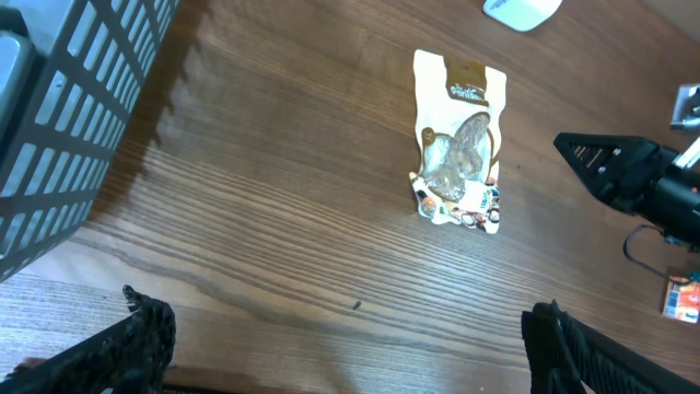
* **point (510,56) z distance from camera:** 51.9 cm
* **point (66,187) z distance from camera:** 25.8 cm
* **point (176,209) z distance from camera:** 37.6 cm
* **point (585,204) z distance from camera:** 57.4 cm
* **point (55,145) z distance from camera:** 21.4 cm
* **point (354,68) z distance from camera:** 43.9 cm
